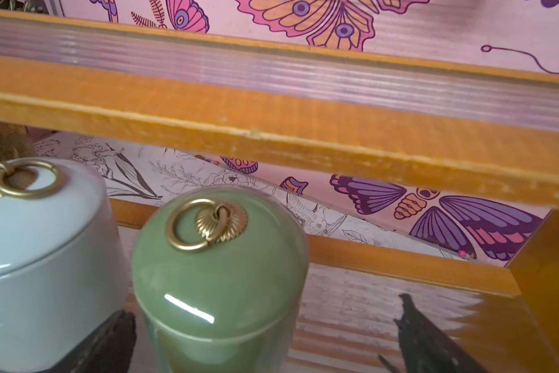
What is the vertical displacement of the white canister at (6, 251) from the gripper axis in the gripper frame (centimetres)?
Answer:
Up by 1.6 cm.
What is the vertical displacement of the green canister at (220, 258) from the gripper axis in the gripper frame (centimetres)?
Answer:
Up by 1.6 cm.
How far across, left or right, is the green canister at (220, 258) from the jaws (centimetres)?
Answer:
Left by 1.7 cm.
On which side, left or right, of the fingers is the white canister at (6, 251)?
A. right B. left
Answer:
B
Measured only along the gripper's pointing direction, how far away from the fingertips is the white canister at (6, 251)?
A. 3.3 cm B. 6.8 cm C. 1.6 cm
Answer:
C
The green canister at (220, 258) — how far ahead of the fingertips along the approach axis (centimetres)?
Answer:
1.4 cm.
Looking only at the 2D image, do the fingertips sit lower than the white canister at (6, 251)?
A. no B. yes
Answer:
B
